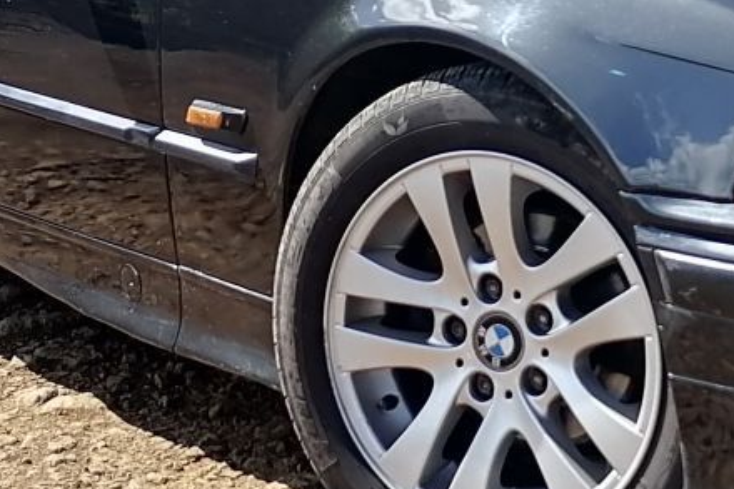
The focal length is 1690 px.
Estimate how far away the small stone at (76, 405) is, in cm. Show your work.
Endpoints: (37, 407), (107, 411)
Real size ≈ 12.5 cm
Size in the image = √((107 − 37)² + (411 − 407)²) = 70 px
Distance from the camera = focal length × real size / size in the image = 1690 × 12.5 / 70 = 301.8 cm
